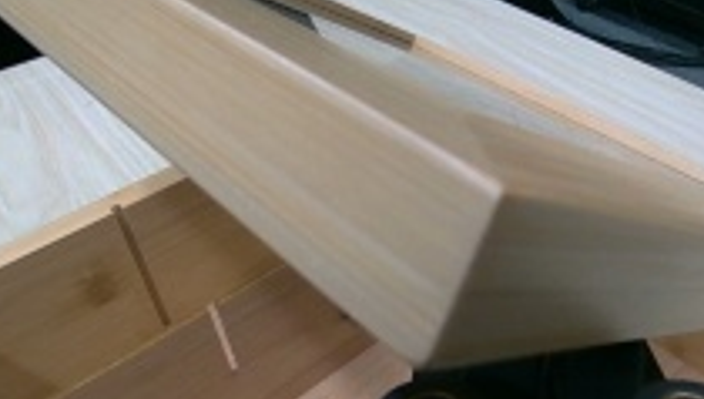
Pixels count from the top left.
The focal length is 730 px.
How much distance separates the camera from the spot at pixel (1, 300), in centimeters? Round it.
27
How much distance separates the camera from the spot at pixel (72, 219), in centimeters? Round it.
28
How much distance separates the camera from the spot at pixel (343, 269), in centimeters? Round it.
6
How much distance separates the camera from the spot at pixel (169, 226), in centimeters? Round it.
30
